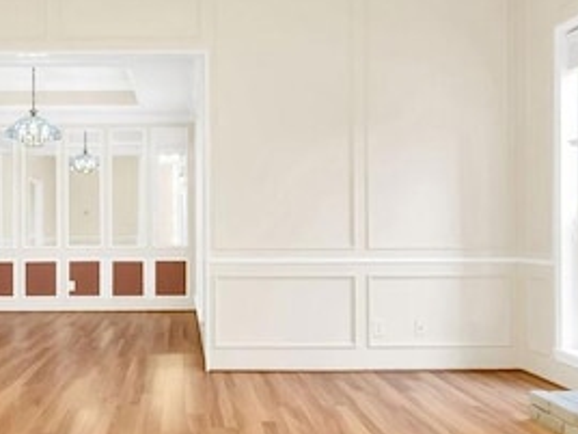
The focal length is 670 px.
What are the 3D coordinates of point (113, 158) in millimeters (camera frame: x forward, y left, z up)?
(9236, 2506, 825)

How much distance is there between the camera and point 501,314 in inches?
212

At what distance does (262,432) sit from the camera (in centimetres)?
360

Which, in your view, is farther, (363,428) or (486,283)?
(486,283)

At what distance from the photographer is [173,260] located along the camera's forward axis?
30.4 ft

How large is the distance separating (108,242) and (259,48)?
16.1ft

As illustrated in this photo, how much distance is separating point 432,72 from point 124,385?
327 cm

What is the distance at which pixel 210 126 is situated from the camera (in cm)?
504

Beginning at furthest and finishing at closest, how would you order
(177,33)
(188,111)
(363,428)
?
(188,111), (177,33), (363,428)

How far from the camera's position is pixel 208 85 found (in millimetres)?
5064

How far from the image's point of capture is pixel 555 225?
195 inches

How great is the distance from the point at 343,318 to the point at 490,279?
1147mm

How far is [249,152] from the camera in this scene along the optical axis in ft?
16.8

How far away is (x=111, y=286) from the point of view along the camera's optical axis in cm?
908

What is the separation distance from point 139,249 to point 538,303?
5576 millimetres

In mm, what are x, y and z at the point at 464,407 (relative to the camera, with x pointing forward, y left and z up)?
(4267, -1044, -1164)

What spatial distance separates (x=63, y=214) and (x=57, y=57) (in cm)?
446

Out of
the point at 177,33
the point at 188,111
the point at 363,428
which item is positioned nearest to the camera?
the point at 363,428

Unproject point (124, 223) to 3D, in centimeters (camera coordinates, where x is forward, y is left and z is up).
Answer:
(926, 236, -9)

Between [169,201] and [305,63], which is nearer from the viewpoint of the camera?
[305,63]

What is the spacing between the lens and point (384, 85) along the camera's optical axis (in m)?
5.29

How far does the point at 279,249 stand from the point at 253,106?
1.10 metres
